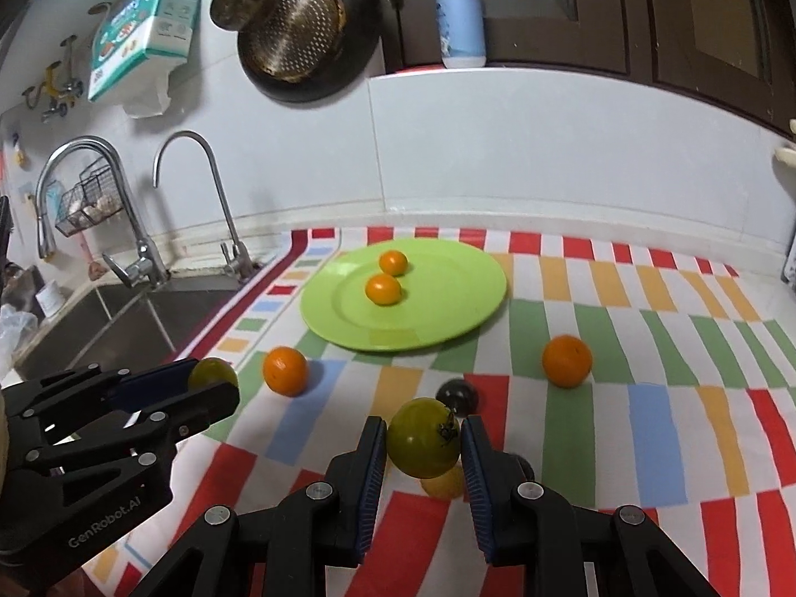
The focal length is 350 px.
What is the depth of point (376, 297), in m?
0.344
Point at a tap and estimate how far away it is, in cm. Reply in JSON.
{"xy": [239, 265], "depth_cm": 47.0}
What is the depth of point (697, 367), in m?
0.245
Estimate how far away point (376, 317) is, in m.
0.339
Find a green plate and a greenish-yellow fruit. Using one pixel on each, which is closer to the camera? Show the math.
Green plate: at (453, 285), depth ≈ 36.8 cm
Greenish-yellow fruit: at (423, 432), depth ≈ 11.1 cm
Compare the depths: 11.1 < 36.8
Closer to the camera: greenish-yellow fruit
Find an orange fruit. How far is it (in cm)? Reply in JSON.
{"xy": [565, 353], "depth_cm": 24.0}
